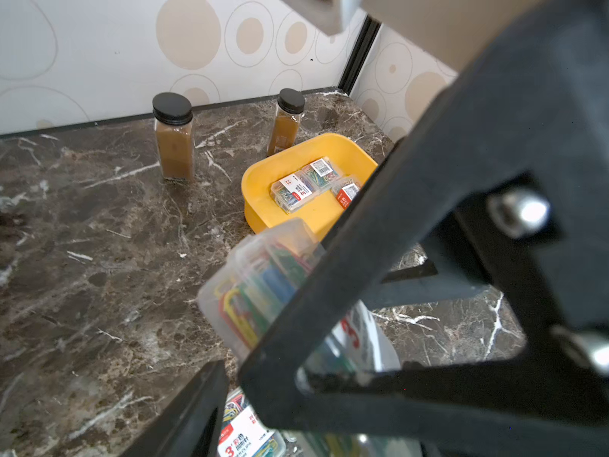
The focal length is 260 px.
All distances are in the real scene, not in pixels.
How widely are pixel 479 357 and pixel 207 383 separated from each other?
1.486 ft

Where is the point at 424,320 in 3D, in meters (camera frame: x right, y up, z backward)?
(0.187, -0.134, -0.391)

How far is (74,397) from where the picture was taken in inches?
9.26

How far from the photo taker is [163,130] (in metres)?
0.315

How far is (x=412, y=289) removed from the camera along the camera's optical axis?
0.363 feet

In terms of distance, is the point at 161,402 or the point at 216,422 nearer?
the point at 216,422

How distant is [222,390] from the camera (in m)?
0.092

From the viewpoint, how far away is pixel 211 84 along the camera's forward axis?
0.504 meters

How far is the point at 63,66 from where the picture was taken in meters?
0.357

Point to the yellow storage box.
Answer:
(261, 178)

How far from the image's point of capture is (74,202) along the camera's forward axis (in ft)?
1.060

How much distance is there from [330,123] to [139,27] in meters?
0.370

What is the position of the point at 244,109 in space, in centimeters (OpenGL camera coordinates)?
(-11.9, 22.5, -51.9)

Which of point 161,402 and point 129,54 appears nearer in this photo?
point 161,402

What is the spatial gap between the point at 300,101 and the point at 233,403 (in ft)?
1.254

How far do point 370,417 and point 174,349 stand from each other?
0.931 feet

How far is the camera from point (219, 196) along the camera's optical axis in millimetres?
393

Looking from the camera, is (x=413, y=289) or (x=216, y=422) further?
(x=413, y=289)
